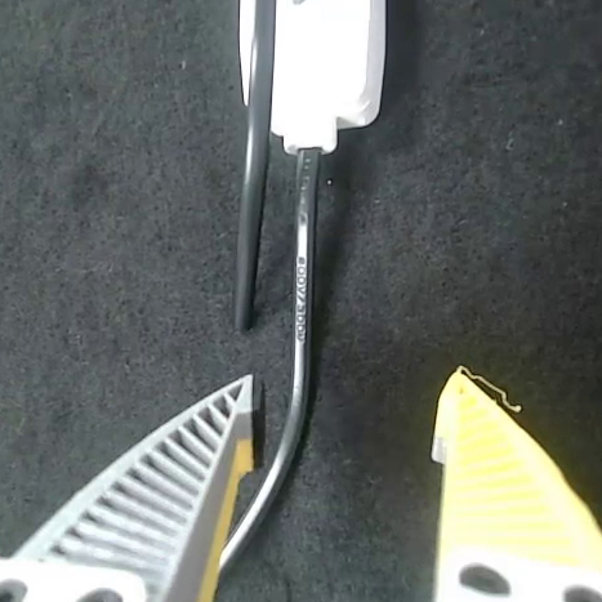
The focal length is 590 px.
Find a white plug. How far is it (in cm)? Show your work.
Location: (329, 61)
Endpoints: (274, 74), (382, 79)
Span in the image = √((382 - 274)² + (79 - 74)²) = 108 px
True span ≈ 2.4 cm
Distance = focal length · true span / span in the image = 590 · 2.4 / 108 = 13.1 cm
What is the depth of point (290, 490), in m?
0.141
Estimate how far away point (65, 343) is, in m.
0.165
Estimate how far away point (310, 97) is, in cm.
12.7
